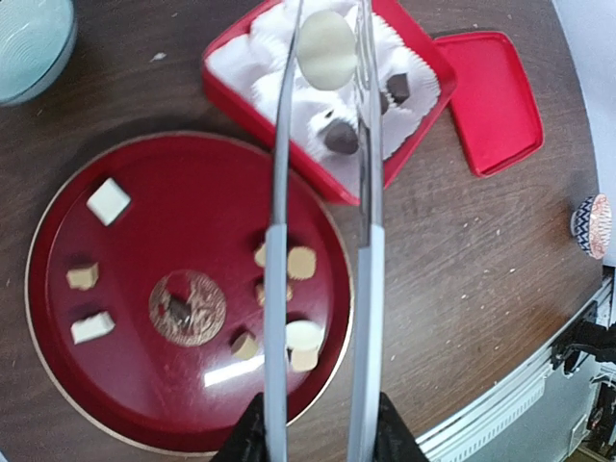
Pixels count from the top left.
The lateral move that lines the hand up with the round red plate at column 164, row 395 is 0.152 m to the left.
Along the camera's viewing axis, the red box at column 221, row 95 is 0.231 m out.
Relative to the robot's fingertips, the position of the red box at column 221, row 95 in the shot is higher.
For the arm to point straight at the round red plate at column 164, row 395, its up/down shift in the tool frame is 0.162 m down.
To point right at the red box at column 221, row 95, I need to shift 0.078 m to the left and 0.095 m up.
